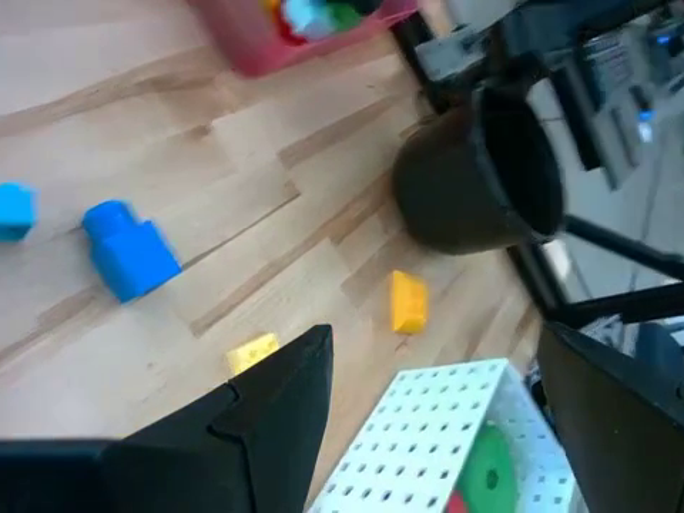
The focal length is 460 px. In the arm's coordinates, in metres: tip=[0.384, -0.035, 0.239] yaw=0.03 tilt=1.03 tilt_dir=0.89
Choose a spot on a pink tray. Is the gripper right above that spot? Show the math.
Pink tray: at (260, 52)
Spot straight below the gripper: (107, 395)
Offset right in the picture ~ 0.048 m
Offset up in the picture ~ 0.271 m
Picture right, in the arm's axes = (cos(yaw), sin(yaw)) = (cos(0.03), sin(0.03)) = (1.000, 0.030)
Picture up, in the arm's axes = (-sin(yaw), cos(yaw)) = (-0.030, 1.000)
Move = offset right * picture right + offset up * picture up = 0.048 * (1.000, 0.030) + 0.271 * (-0.030, 1.000) = (0.040, 0.272) m
Goal = tip + move = (0.384, -0.035) + (0.040, 0.272) = (0.424, 0.237) m
Length of the move = sqrt(0.040**2 + 0.272**2) = 0.275 m
Lined up (within 0.02 m)? 0.275 >= 0.02, so no
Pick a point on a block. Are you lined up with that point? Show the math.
Block: at (133, 258)
Spot straight below the gripper: (107, 395)
Offset right in the picture ~ -0.010 m (measured in the arm's xy plane; from this camera angle, the point appears right of the landing spot)
Offset up in the picture ~ 0.076 m
Picture right, in the arm's axes = (cos(yaw), sin(yaw)) = (cos(0.03), sin(0.03)) = (1.000, 0.030)
Picture up, in the arm's axes = (-sin(yaw), cos(yaw)) = (-0.030, 1.000)
Move = offset right * picture right + offset up * picture up = -0.010 * (1.000, 0.030) + 0.076 * (-0.030, 1.000) = (-0.012, 0.076) m
Goal = tip + move = (0.384, -0.035) + (-0.012, 0.076) = (0.372, 0.041) m
Length of the move = sqrt((-0.012)**2 + 0.076**2) = 0.077 m
Lined up (within 0.02 m)? 0.077 >= 0.02, so no
